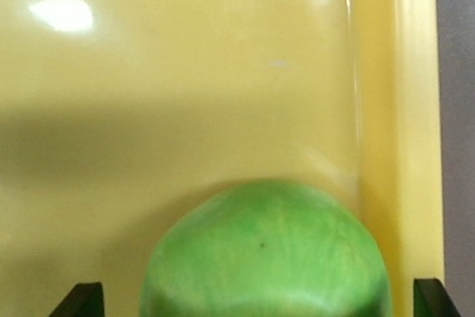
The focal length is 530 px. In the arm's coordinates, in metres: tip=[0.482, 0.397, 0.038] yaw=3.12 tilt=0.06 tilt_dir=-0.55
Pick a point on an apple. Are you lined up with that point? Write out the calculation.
Apple: pixel (265, 294)
Where the gripper would land: (259, 290)
Gap right in the picture ≈ 0.005 m
Gap up in the picture ≈ 0.013 m
Picture right, in the arm's axes = (cos(yaw), sin(yaw)) = (cos(3.12), sin(3.12)) = (-1.000, 0.022)
Picture up, in the arm's axes = (-sin(yaw), cos(yaw)) = (-0.022, -1.000)
Move = gap right × picture right + gap up × picture up = 0.005 × (-1.000, 0.022) + 0.013 × (-0.022, -1.000) = (-0.005, -0.013) m
New position = tip + move = (0.482, 0.397) + (-0.005, -0.013) = (0.477, 0.384) m
Distance to move = √((-0.005)² + (-0.013)²) = 0.014 m
Lined up (within 0.02 m)? 0.014 < 0.02, so yes
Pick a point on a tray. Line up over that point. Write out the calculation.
Tray: pixel (111, 35)
Where the gripper would land: (259, 290)
Gap right in the picture ≈ -0.058 m
Gap up in the picture ≈ 0.081 m
Picture right, in the arm's axes = (cos(yaw), sin(yaw)) = (cos(3.12), sin(3.12)) = (-1.000, 0.022)
Picture up, in the arm's axes = (-sin(yaw), cos(yaw)) = (-0.022, -1.000)
Move = gap right × picture right + gap up × picture up = -0.058 × (-1.000, 0.022) + 0.081 × (-0.022, -1.000) = (0.056, -0.082) m
New position = tip + move = (0.482, 0.397) + (0.056, -0.082) = (0.538, 0.315) m
Distance to move = √(0.056² + (-0.082)²) = 0.099 m
Lined up to begin with (within 0.02 m)? 0.099 ≥ 0.02, so no
